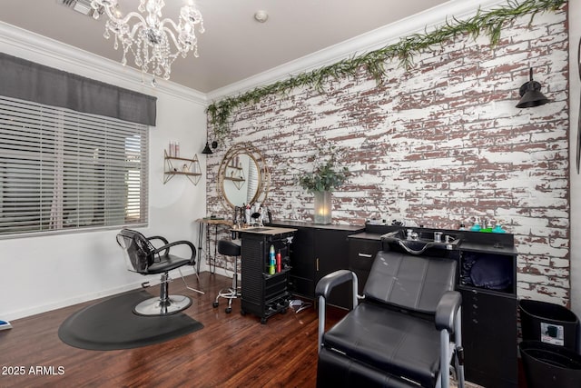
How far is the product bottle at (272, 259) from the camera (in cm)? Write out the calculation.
Endpoints: (272, 244), (272, 274)
Actual span ≈ 32.7 cm
Span in the image = 274 − 244 = 30 px
Focal length ≈ 260 px
Depth = focal length × actual span / span in the image = 260 × 32.7 / 30 = 283.4 cm
